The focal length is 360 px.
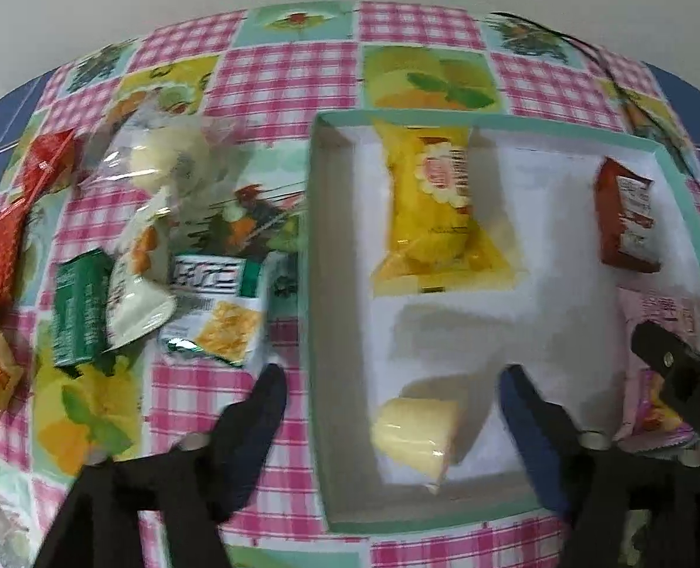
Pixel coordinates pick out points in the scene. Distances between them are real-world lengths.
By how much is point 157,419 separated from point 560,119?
36.2 cm

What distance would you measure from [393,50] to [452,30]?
3.03 inches

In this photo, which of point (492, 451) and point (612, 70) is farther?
point (612, 70)

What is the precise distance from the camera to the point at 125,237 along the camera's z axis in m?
0.198

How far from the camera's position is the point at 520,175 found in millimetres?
219

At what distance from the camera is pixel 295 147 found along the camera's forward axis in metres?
0.232

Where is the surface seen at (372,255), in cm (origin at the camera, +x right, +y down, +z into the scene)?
(1.3, -1.6, 20.2)

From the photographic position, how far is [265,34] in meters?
0.278

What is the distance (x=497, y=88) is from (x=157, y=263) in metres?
0.280

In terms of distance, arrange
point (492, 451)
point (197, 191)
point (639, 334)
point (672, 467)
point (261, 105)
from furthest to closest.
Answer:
point (261, 105)
point (197, 191)
point (492, 451)
point (639, 334)
point (672, 467)

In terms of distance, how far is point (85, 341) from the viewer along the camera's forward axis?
0.163 meters

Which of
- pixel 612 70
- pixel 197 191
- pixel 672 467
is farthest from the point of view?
pixel 612 70

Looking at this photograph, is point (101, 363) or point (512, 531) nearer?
point (512, 531)

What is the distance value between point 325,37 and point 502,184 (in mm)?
211

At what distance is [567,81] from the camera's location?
0.257 meters

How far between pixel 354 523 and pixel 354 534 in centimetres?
1.1

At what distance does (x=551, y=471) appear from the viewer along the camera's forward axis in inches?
2.61

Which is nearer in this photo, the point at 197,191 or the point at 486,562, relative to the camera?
the point at 486,562

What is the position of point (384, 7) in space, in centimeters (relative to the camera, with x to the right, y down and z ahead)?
(2.7, -28.8, 29.3)

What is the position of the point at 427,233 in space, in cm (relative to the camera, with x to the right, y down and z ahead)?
(3.6, -2.3, 16.3)

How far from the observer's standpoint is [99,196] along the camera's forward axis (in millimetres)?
228

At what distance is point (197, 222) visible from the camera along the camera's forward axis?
0.217 meters
